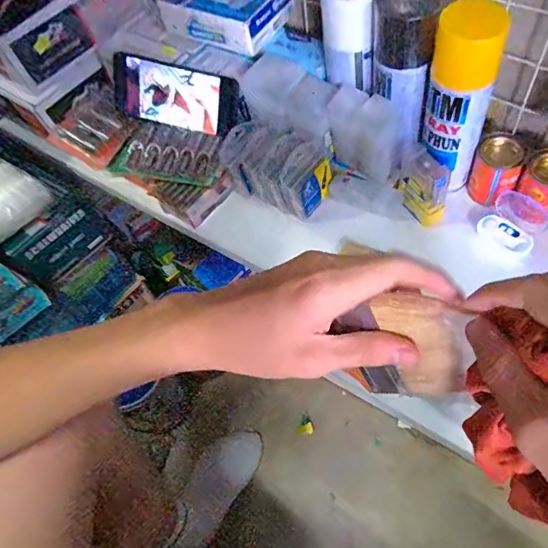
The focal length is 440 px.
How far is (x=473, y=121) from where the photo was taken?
1.485 feet

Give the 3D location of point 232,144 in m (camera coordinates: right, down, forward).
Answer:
(-0.049, -0.163, 0.575)

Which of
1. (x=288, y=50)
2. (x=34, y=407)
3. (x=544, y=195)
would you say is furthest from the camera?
(x=288, y=50)

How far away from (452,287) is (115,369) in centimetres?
20.1

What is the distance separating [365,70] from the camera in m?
0.49

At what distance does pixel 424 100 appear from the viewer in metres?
0.47

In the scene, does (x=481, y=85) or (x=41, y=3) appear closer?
(x=481, y=85)

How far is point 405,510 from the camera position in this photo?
2.259ft

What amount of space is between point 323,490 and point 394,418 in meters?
0.18

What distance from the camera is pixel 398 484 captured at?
70.9 cm

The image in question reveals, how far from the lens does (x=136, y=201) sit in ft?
2.32

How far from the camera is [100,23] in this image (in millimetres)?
649

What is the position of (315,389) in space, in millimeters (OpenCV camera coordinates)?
(81, 220, 819)

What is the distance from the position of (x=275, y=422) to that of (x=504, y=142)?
1.902 ft

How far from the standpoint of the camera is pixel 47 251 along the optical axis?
1.970 ft

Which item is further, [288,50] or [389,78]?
[288,50]

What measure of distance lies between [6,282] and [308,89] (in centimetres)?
42.5

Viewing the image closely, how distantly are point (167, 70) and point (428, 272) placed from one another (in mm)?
490

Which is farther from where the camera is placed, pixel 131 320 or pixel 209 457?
pixel 209 457

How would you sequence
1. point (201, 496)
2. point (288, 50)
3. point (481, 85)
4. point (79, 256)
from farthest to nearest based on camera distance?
point (201, 496) → point (79, 256) → point (288, 50) → point (481, 85)

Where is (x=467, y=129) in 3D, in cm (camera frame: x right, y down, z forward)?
(21.0, -15.7, 45.8)

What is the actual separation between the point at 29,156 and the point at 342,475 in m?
0.69

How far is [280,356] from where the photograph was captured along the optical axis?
0.815 feet
